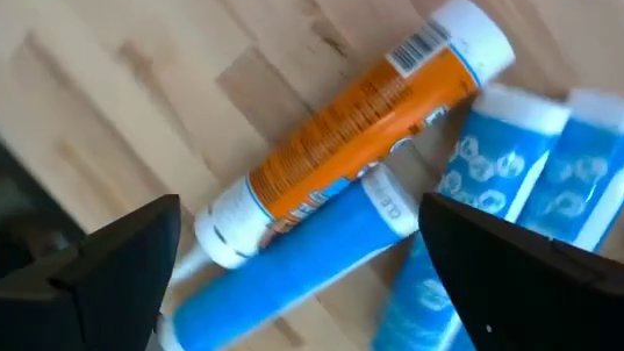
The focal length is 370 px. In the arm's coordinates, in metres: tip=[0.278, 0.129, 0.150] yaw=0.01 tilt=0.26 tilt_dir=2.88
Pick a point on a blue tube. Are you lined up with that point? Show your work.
Blue tube: at (288, 271)
Spot straight below the gripper: (339, 120)
Gap right in the picture ≈ -0.027 m
Gap up in the picture ≈ -0.102 m
Picture right, in the arm's axes = (cos(yaw), sin(yaw)) = (cos(0.01), sin(0.01)) = (1.000, 0.010)
Picture up, in the arm's axes = (-sin(yaw), cos(yaw)) = (-0.010, 1.000)
Move = gap right × picture right + gap up × picture up = -0.027 × (1.000, 0.010) + (-0.102) × (-0.010, 1.000) = (-0.026, -0.102) m
Target = tip + move = (0.278, 0.129) + (-0.026, -0.102) = (0.252, 0.027) m
Distance to move = √((-0.026)² + (-0.102)²) = 0.105 m
Lined up (within 0.02 m)? 0.105 ≥ 0.02, so no
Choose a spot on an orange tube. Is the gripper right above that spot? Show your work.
Orange tube: at (358, 155)
Spot straight below the gripper: (339, 120)
Gap right in the picture ≈ 0.012 m
Gap up in the picture ≈ -0.018 m
Picture right, in the arm's axes = (cos(yaw), sin(yaw)) = (cos(0.01), sin(0.01)) = (1.000, 0.010)
Picture up, in the arm's axes = (-sin(yaw), cos(yaw)) = (-0.010, 1.000)
Move = gap right × picture right + gap up × picture up = 0.012 × (1.000, 0.010) + (-0.018) × (-0.010, 1.000) = (0.012, -0.018) m
Target = tip + move = (0.278, 0.129) + (0.012, -0.018) = (0.290, 0.111) m
Distance to move = √(0.012² + (-0.018)²) = 0.022 m
Lined up (within 0.02 m)? 0.022 ≥ 0.02, so no
